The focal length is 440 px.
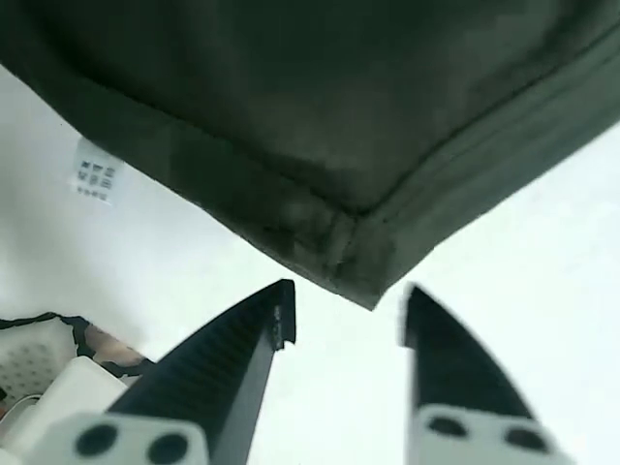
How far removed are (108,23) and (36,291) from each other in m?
0.139

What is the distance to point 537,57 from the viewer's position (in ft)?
0.426

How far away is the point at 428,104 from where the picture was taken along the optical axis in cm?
13.9

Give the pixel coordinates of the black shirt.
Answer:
(320, 127)

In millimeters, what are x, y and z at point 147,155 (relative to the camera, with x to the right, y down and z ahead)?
(-63, -29, 162)

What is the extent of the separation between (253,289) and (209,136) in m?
0.069

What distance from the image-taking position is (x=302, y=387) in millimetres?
220

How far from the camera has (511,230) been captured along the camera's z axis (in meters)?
0.156

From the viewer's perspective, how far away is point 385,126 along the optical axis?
0.145 meters

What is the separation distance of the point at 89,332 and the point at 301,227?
0.457ft

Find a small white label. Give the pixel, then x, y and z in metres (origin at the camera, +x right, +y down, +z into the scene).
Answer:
(94, 174), at (-0.089, -0.023, 0.174)

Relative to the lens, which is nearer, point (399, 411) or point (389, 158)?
point (389, 158)

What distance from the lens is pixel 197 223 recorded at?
0.178 metres

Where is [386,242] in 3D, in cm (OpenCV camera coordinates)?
(2.4, 0.4, 15.6)

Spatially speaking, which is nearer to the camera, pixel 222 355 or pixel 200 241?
pixel 222 355

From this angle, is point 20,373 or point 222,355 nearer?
point 222,355

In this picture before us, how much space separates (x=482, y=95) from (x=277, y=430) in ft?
0.655

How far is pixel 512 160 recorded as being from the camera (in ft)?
0.470

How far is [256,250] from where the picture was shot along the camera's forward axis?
18.0cm
